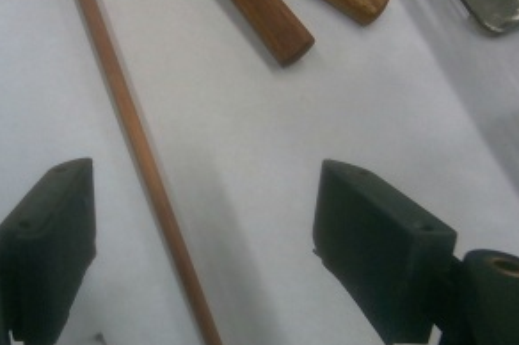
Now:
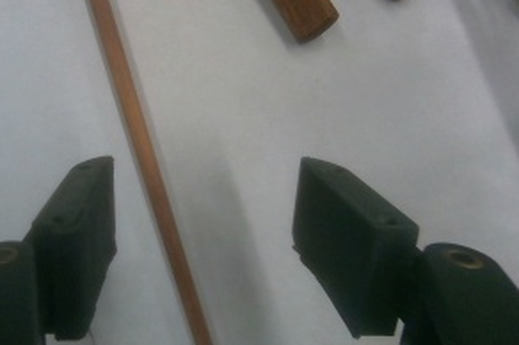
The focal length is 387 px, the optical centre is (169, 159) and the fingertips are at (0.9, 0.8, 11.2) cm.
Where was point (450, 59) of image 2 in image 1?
[419, 73]
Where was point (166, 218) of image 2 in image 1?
[172, 229]
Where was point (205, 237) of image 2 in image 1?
[209, 245]
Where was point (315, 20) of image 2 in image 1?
[294, 46]
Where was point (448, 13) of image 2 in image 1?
[412, 34]
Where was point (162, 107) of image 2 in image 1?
[163, 129]
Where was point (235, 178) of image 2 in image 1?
[235, 191]
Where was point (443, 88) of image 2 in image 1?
[416, 98]
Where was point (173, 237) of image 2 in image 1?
[180, 247]
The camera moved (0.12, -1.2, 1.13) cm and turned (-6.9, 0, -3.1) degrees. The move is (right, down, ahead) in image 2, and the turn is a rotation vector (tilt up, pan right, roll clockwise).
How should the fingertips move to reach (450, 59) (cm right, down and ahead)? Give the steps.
Same point in image 1: (419, 73)
Lens distortion: small
Corrected for the turn = (419, 73) rotated by (6.9, 0, 3.1) degrees = (433, 37)
Disparity in y = 37 - 59 = -22 px
Pixels from centre = 37 - 159 = -122 px
Depth = (focal length * move down - pixels from centre * move ahead) / disparity = (387 * (-1.2) - (-122) * 1.13) / (-22) = (-464.4 - (-137.86)) / (-22) = -326.54 / (-22) = 14.8 cm
Right of the camera: about 10.9 cm
Down from the camera: about -3.9 cm
Offset = (right, down, depth) - fingertips = (10.9, -3.9, 14.8) - (0.9, 0.8, 11.2) = (10.0, -4.7, 3.6) cm
Is that point where the fingertips would close? no
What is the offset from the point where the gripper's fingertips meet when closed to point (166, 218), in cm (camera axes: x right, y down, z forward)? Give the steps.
Same point in image 1: (172, 229)
Lens distortion: small
Corrected for the turn = (172, 229) rotated by (6.9, 0, 3.1) degrees = (169, 182)
Disparity in y = 182 - 218 = -36 px
Pixels from centre = 182 - 159 = 23 px
Depth = (focal length * move down - pixels from centre * move ahead) / disparity = (387 * (-1.2) - 23 * 1.13) / (-36) = (-464.4 - 25.99) / (-36) = -490.39 / (-36) = 13.6 cm
Right of the camera = (x - centre x) * depth / focal length = (166 - 169) * 13.6 / 387 = -0.1 cm
Down from the camera = (y - centre y) * depth / focal length = (218 - 159) * 13.6 / 387 = 2.1 cm
Offset = (right, down, depth) - fingertips = (-0.1, 2.1, 13.6) - (0.9, 0.8, 11.2) = (-1.0, 1.3, 2.4) cm
Is that point where the fingertips would close? no
